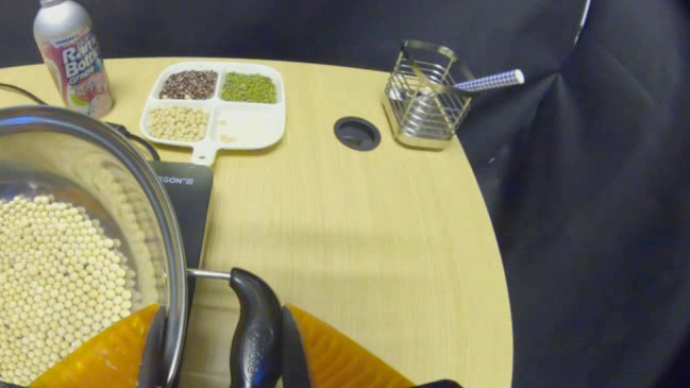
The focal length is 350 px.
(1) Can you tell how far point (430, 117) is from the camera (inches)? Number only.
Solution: 14.5
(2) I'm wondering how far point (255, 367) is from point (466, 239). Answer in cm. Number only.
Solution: 27.5
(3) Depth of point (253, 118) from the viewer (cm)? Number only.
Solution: 34.9
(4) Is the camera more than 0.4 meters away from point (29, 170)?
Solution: Nope
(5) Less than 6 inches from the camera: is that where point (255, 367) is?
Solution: Yep
